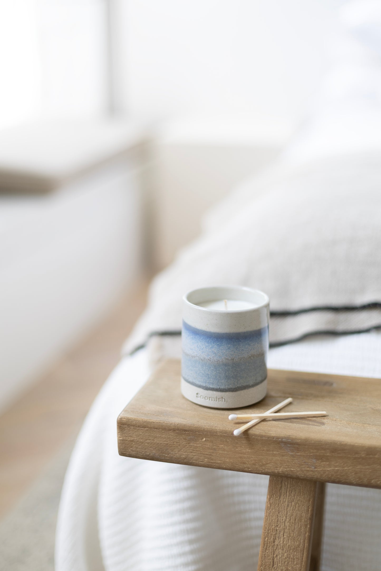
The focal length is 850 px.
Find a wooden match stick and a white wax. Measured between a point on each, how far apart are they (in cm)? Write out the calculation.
Wooden match stick: pixel (278, 415), depth ≈ 75.4 cm
White wax: pixel (229, 305), depth ≈ 82.9 cm
Gap across the image ≈ 10.4 cm
Depth gap = 82.9 - 75.4 = 7.5 cm
Total distance = √(gap across the image² + depth gap²) = √(10.4² + 7.5²) = 12.8 cm
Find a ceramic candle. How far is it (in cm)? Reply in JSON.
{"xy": [224, 346], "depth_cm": 77.3}
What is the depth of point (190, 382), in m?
0.791
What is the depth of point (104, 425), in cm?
105.3
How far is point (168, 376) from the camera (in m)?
0.846
